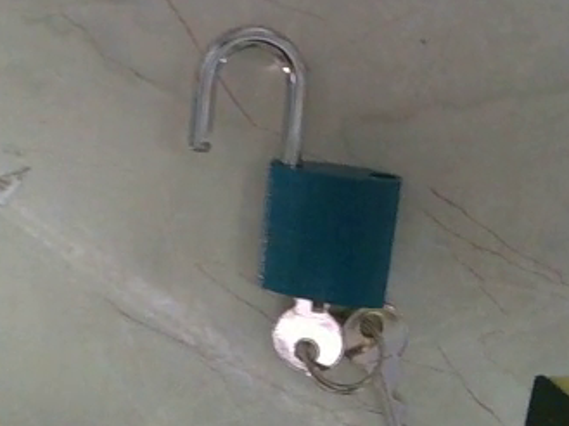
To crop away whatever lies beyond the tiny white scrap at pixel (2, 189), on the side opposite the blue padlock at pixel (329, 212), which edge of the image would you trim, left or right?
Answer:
left
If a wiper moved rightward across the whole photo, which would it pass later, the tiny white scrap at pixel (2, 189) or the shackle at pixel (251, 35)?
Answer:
the shackle
